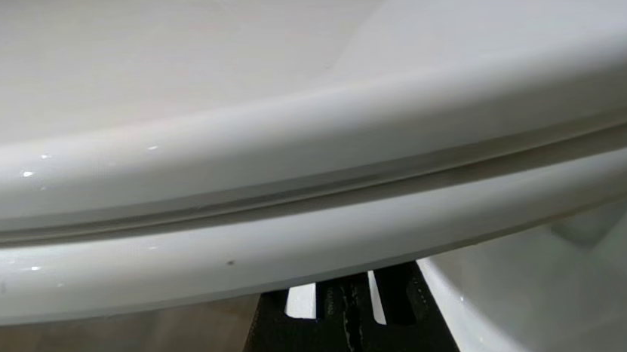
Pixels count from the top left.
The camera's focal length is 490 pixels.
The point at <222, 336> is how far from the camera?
~40 inches
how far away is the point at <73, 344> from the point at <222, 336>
~12 inches
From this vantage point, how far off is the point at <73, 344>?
~33 inches
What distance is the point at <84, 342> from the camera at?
~33 inches
